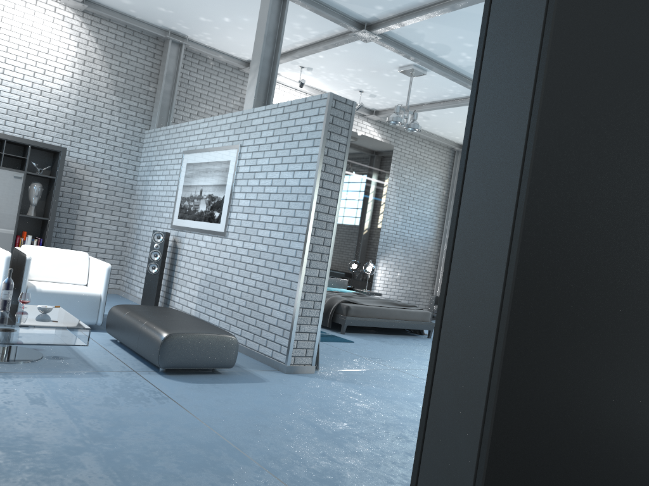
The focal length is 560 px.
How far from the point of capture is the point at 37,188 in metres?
7.19

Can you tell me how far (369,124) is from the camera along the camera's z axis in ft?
36.8

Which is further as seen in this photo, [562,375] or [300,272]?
[300,272]

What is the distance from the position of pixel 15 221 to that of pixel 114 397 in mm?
4493

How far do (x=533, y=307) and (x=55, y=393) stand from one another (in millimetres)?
3519

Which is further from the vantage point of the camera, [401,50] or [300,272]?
[401,50]

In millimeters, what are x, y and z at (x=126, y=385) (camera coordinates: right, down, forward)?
(-1331, 960, 3776)

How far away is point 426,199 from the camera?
12.4 m

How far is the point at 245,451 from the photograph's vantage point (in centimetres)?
293

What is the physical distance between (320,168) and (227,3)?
11.1 ft

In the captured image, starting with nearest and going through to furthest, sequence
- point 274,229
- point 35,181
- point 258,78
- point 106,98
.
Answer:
1. point 274,229
2. point 258,78
3. point 35,181
4. point 106,98

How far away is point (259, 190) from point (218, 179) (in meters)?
0.90

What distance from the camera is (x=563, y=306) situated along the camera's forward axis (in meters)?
0.50

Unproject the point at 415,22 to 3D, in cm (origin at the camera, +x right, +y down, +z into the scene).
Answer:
(105, -254, 646)

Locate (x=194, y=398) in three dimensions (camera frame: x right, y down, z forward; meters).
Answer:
(-0.86, 1.03, 3.72)

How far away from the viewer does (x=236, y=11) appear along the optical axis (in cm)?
726

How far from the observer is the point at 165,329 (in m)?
4.26

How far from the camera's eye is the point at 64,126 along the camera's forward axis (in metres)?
7.79

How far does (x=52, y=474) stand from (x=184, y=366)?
194 cm

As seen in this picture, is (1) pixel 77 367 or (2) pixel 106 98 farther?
(2) pixel 106 98

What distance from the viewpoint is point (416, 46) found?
24.5 ft

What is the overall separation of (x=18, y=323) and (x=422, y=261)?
969 cm

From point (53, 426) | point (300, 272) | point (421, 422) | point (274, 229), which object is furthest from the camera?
point (274, 229)
